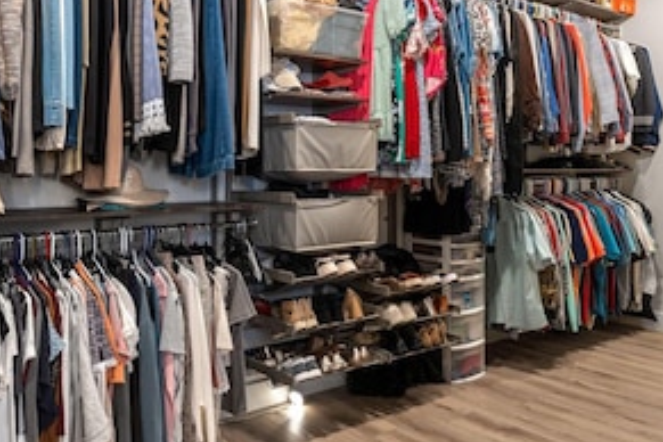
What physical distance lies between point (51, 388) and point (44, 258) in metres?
0.46

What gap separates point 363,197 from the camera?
8.71 ft

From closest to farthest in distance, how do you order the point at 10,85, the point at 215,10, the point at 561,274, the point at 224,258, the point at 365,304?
1. the point at 10,85
2. the point at 215,10
3. the point at 224,258
4. the point at 365,304
5. the point at 561,274

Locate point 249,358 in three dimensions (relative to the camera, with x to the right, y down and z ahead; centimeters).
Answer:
(-39, 61, 265)

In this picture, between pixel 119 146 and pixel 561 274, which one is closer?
pixel 119 146

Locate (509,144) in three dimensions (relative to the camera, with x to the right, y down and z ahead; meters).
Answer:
(0.95, -0.45, 3.50)

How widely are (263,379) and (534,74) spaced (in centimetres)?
222

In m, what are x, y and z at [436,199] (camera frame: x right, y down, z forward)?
(0.53, -0.14, 3.35)

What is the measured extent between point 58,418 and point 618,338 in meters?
4.02

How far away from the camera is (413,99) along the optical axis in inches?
113

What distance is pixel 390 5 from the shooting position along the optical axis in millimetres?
2800

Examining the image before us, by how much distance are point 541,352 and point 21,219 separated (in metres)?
3.41

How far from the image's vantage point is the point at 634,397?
351 centimetres

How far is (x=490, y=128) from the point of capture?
3183 mm

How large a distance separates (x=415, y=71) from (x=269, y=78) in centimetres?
82

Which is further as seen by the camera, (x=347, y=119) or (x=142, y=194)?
(x=347, y=119)

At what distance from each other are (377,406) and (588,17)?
10.9ft

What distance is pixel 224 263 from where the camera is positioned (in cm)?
234

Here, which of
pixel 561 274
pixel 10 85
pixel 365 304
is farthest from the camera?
pixel 561 274

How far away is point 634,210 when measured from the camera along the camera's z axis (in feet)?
15.1

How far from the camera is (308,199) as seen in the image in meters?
2.50

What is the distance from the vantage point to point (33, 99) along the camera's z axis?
1634 millimetres

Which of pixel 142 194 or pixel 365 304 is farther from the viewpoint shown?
pixel 365 304
